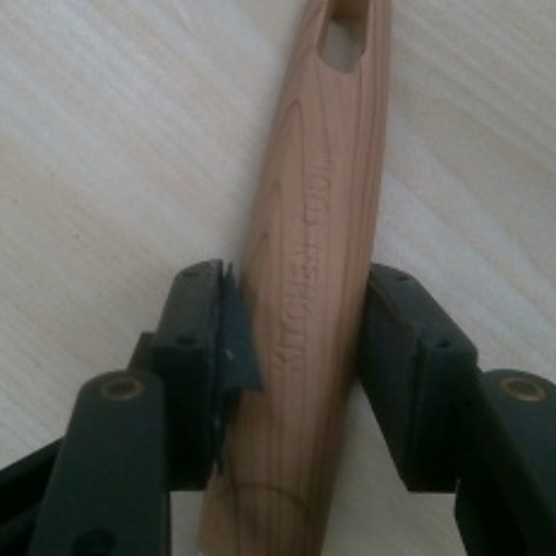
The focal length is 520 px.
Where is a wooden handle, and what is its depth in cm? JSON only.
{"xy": [315, 214], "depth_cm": 8.6}
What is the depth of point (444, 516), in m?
0.114
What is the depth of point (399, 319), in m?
0.078
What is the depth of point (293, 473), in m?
0.081
